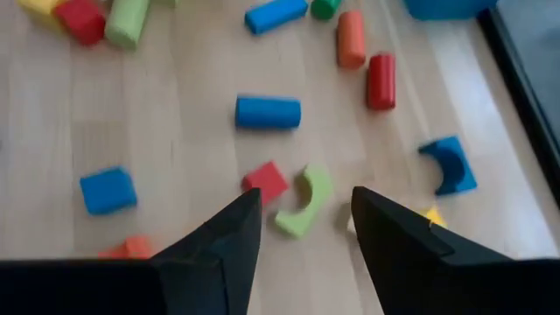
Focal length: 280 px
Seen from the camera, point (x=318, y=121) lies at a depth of 12 in.
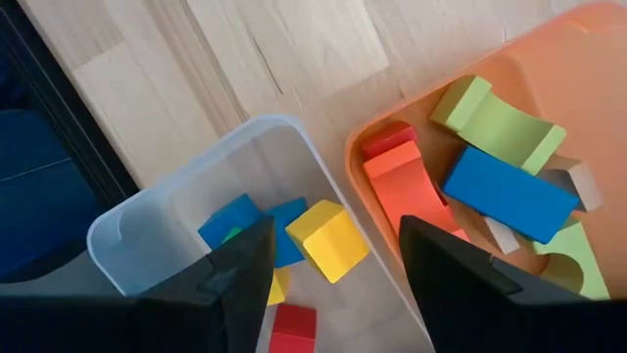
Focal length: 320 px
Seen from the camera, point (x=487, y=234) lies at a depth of 8 in.
